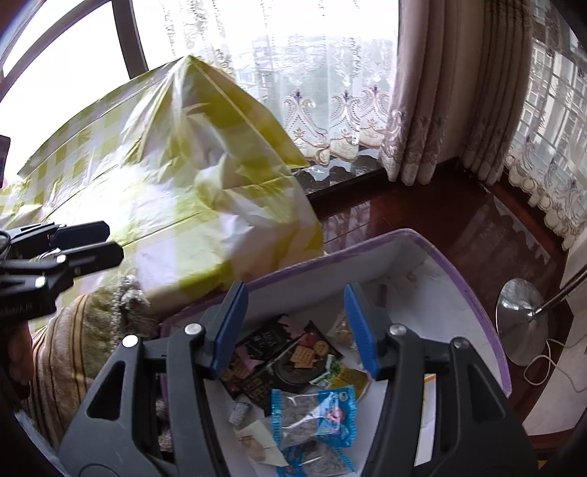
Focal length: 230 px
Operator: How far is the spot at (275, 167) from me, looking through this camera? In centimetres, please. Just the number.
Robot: 29.2
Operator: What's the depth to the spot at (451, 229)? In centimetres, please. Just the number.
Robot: 98.9
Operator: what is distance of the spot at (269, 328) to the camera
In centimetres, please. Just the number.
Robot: 27.3
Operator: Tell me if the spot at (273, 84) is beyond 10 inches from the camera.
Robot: yep
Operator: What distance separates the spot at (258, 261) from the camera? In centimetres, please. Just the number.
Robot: 22.5
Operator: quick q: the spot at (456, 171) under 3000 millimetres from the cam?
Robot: yep
